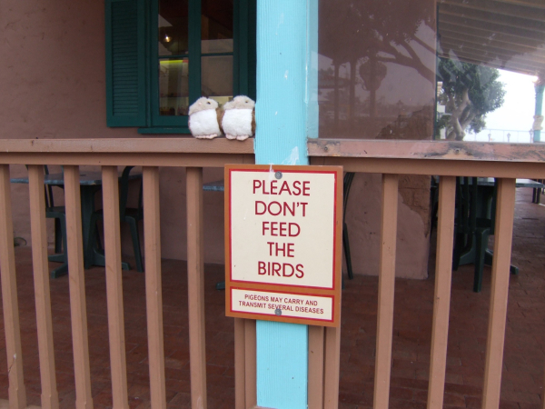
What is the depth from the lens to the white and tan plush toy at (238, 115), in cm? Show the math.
Opposite edges: (240, 95), (240, 140)
Real size across the view ~ 14.9 cm
Size in the image = 140 - 95 = 45 px
Focal length ~ 460 px
Distance = focal length * real size / size in the image = 460 * 14.9 / 45 = 152.3 cm
